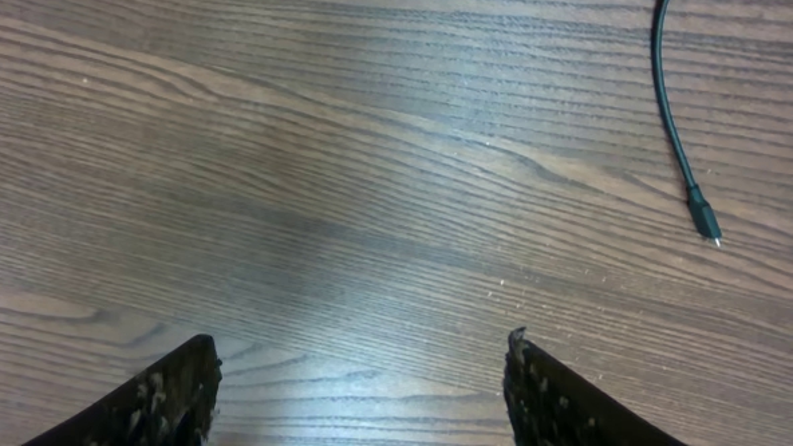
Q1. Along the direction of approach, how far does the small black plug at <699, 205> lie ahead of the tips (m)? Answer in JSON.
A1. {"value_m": 0.164}

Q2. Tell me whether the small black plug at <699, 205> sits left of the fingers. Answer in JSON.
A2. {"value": false}

